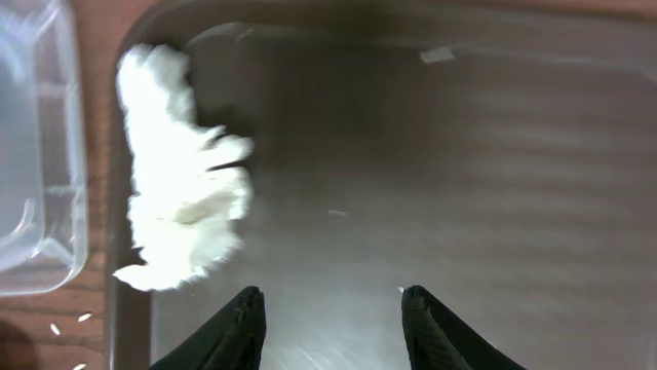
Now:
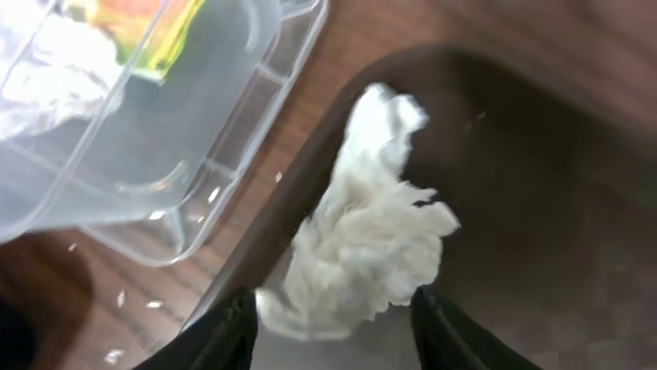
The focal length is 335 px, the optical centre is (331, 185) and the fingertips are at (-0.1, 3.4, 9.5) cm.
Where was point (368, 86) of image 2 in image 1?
[121, 59]
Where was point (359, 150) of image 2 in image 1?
[144, 118]
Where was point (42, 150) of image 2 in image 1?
out of view
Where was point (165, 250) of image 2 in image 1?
[63, 273]
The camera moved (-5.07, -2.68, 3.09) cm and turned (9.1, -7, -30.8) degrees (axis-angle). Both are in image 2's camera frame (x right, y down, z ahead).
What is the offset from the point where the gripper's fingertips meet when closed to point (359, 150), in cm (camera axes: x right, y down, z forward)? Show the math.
Same point in image 1: (144, 118)
Lens distortion: small
Corrected for the turn = (144, 118) rotated by (-9.1, 7, 30.8) degrees = (240, 103)
Disparity in x = 240 - 359 = -119 px
Pixels from centre = 240 - 331 = -91 px
Depth = (focal length * move right - pixels from centre * move ahead) / disparity = (335 * (-5.07) - (-91) * 3.09) / (-119) = (-1698.45 - (-281.19)) / (-119) = -1417.26 / (-119) = 11.9 cm
Right of the camera = (x - centre x) * depth / focal length = (359 - 331) * 11.9 / 335 = 1.0 cm
Down from the camera = (y - centre y) * depth / focal length = (150 - 185) * 11.9 / 335 = -1.2 cm
From the fingertips = (right, down, depth) - fingertips = (1.0, -1.2, 11.9) - (-0.1, 3.4, 9.5) = (1.1, -4.6, 2.4) cm
Between the fingers? no
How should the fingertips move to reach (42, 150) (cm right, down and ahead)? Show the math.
Same point in image 1: out of view, so can't triangulate
Estimated depth ≈ 14.1 cm
Right of the camera = (x - centre x) * depth / focal length = (42 - 331) * 14.1 / 335 = -12.2 cm
Down from the camera = (y - centre y) * depth / focal length = (150 - 185) * 14.1 / 335 = -1.5 cm
From the fingertips = (right, down, depth) - fingertips = (-12.2, -1.5, 14.1) - (-0.1, 3.4, 9.5) = (-12.1, -4.9, 4.6) cm
Between the fingers? no
